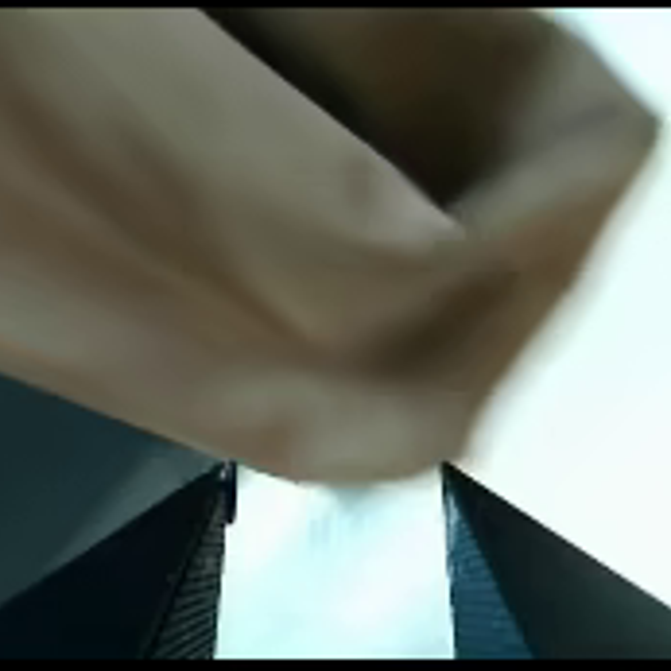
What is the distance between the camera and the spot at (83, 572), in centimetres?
12
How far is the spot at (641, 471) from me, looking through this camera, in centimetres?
38
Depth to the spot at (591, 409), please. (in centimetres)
37
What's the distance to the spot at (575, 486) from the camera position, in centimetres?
38
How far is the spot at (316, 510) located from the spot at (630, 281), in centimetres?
16
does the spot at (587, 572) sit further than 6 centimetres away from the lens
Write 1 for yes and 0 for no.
1
